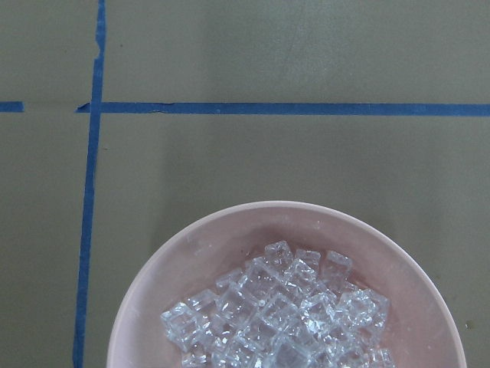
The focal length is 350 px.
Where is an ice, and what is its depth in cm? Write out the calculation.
Pixel: (310, 257)
Opposite edges: (295, 257), (319, 262)
Span in the image = √((319 - 295)² + (262 - 257)²) = 25 px
Actual span ≈ 1.8 cm
Depth = focal length · actual span / span in the image = 350 · 1.8 / 25 = 25.2 cm
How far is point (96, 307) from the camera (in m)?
0.314
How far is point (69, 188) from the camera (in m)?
0.324
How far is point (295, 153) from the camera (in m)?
0.306
